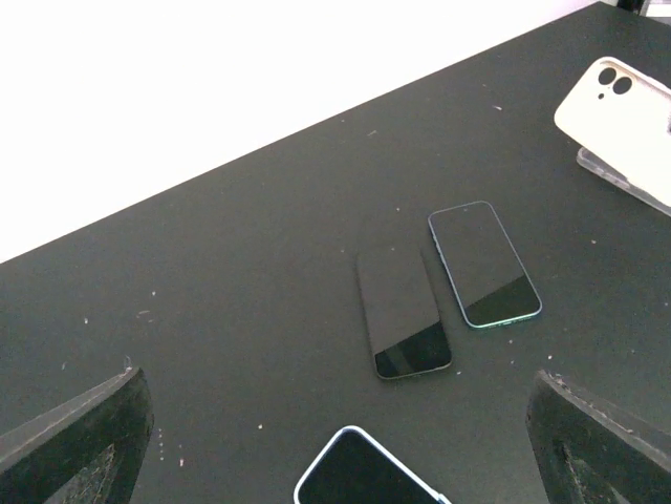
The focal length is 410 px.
Between the spot at pixel (179, 150) and the blue-edged phone @ (362, 473), the nearer to the camera turns out to be the blue-edged phone @ (362, 473).
The straight-line distance between the blue-edged phone @ (362, 473) and the spot at pixel (310, 476) is 4.1 centimetres.
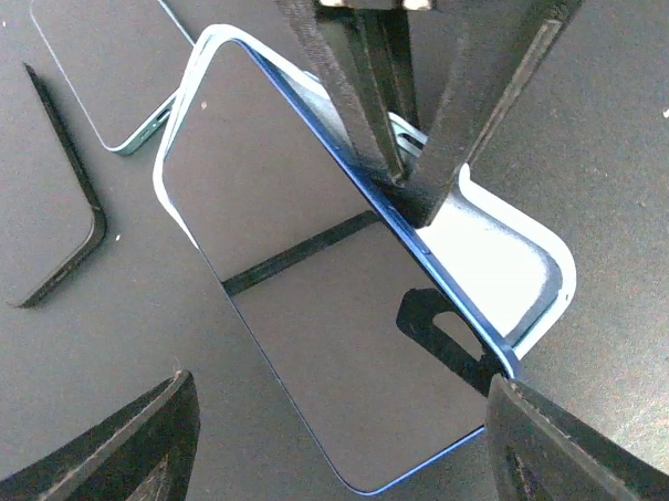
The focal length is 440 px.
Between the case @ (504, 260) and the spot at pixel (175, 129), the nearer to the camera turns out to be the case @ (504, 260).
The straight-line distance between the case @ (504, 260) and the spot at pixel (226, 175) is 9.5 centimetres.
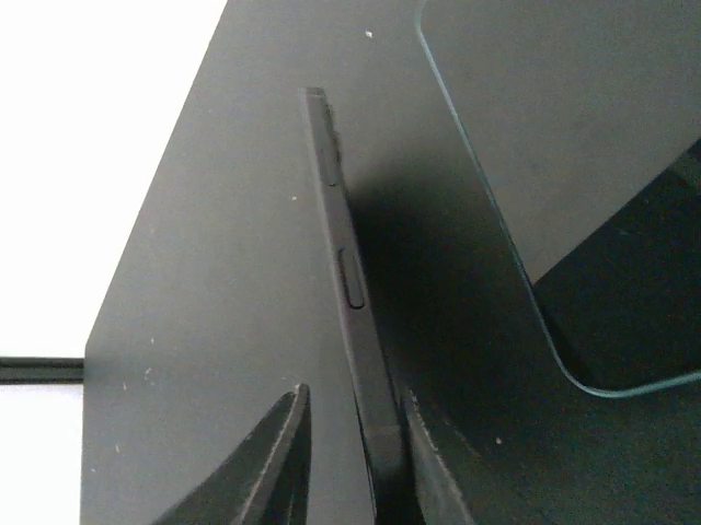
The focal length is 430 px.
Between the spot at pixel (259, 163) and the black phone @ (342, 275), the nearer to the camera turns out to be the black phone @ (342, 275).
The straight-line distance between the spot at pixel (434, 436) and the black phone @ (342, 275) is 4.2 centimetres.
